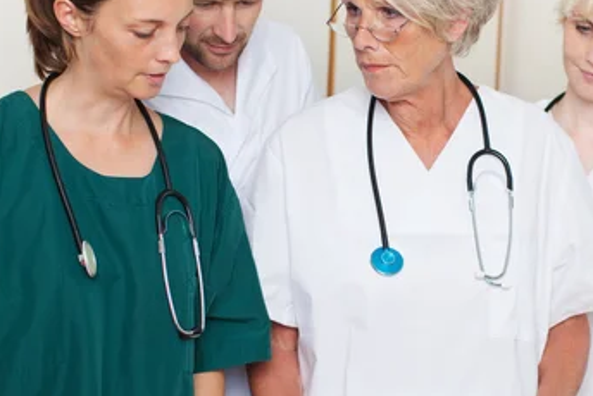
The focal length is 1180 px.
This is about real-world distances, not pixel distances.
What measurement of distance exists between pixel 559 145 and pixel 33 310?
0.97 m

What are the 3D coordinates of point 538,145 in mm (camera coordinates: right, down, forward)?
(432, -94, 2089)

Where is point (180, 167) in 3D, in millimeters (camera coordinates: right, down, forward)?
(-180, -47, 1850)

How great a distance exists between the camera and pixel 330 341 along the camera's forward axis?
196cm

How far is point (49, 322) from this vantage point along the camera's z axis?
172 cm

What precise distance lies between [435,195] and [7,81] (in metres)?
1.12

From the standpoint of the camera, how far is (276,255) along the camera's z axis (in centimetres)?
200

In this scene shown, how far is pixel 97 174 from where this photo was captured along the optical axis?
1.78 m

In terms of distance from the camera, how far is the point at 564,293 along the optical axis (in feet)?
6.78

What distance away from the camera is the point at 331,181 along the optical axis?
6.60 feet

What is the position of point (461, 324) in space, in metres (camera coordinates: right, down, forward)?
(0.28, 0.21, 1.97)

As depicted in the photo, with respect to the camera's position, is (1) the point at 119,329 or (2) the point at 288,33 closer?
(1) the point at 119,329

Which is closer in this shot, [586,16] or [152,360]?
[152,360]

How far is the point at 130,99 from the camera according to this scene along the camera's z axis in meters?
1.83

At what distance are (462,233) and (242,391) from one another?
539mm

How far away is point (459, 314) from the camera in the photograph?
1.97 meters

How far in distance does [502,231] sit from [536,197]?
11cm

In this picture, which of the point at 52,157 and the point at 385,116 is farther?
the point at 385,116

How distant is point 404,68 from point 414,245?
30 cm

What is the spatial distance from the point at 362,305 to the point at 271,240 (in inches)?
7.6

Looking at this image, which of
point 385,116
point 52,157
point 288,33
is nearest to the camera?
point 52,157

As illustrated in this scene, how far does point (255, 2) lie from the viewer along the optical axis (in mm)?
2170

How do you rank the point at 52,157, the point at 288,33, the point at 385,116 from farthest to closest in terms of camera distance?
the point at 288,33 > the point at 385,116 > the point at 52,157
